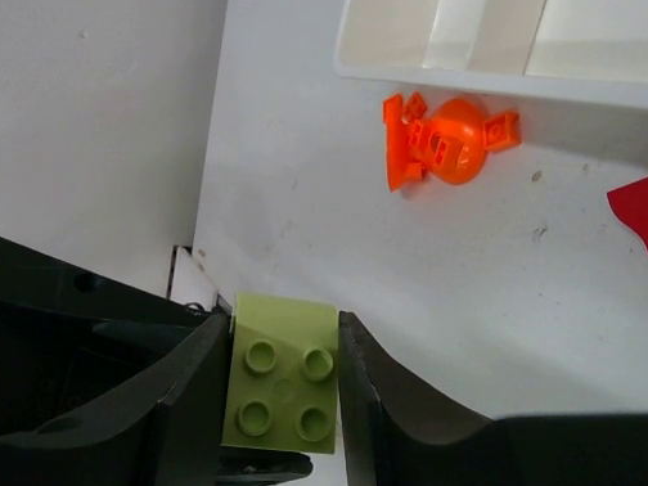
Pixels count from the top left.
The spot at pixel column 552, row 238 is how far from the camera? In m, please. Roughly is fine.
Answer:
approximately 0.24 meters
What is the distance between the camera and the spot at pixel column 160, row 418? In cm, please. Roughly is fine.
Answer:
approximately 7 centimeters
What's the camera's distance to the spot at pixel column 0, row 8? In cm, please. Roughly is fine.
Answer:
approximately 60 centimeters
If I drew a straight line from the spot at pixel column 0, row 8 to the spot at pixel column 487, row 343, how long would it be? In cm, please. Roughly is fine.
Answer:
approximately 67 centimeters
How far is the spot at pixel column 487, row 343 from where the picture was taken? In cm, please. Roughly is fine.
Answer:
approximately 27 centimeters
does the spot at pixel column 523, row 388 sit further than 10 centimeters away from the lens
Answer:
yep
